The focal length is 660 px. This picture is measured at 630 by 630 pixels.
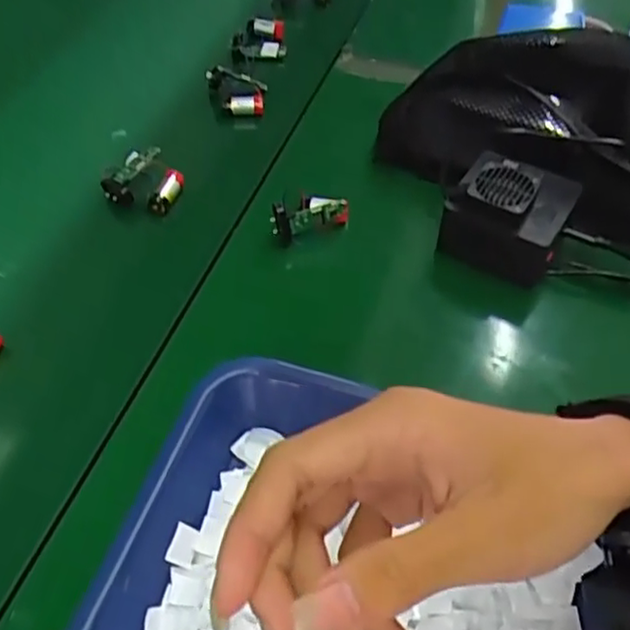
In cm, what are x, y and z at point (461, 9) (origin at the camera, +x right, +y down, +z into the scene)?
(18.3, -38.1, 82.0)

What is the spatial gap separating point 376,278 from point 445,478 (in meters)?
0.373

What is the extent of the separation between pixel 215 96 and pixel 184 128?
42 mm

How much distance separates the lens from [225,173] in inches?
25.36

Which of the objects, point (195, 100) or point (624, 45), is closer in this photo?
point (624, 45)

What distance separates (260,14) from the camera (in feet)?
2.154

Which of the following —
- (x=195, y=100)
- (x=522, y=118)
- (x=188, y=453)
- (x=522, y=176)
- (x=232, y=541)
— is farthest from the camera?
(x=195, y=100)

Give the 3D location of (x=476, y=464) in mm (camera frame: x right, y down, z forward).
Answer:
(50, 46, 202)

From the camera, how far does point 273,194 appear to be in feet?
1.852

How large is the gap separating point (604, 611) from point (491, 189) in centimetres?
28.0

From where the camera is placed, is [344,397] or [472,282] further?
[472,282]

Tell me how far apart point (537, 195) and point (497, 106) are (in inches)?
3.50

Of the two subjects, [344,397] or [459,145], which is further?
[459,145]

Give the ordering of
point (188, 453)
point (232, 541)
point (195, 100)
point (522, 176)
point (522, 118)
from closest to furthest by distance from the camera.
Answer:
point (232, 541) → point (188, 453) → point (522, 176) → point (522, 118) → point (195, 100)

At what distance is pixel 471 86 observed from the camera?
50.0cm

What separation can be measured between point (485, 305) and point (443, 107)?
0.159 meters

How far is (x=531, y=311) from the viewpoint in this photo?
0.467 metres

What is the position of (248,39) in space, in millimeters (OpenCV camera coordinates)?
(-65, -270, 645)

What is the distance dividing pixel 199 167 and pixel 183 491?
1.228ft

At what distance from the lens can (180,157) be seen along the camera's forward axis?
2.098 ft

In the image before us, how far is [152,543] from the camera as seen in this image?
1.105 ft

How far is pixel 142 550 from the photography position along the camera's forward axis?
13.05 inches

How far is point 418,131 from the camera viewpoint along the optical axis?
50.7 cm
